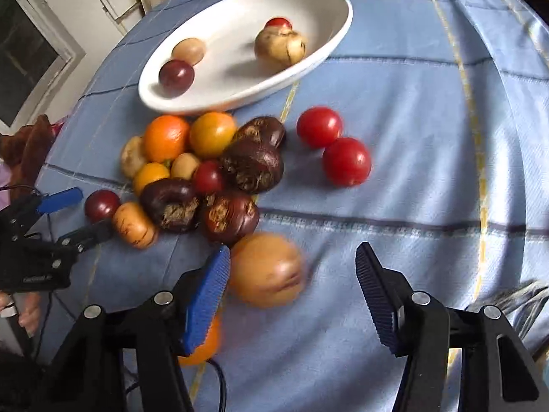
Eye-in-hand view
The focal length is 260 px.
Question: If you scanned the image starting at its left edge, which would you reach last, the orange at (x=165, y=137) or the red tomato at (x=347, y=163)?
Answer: the red tomato

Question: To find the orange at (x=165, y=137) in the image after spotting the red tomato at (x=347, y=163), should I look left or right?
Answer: left

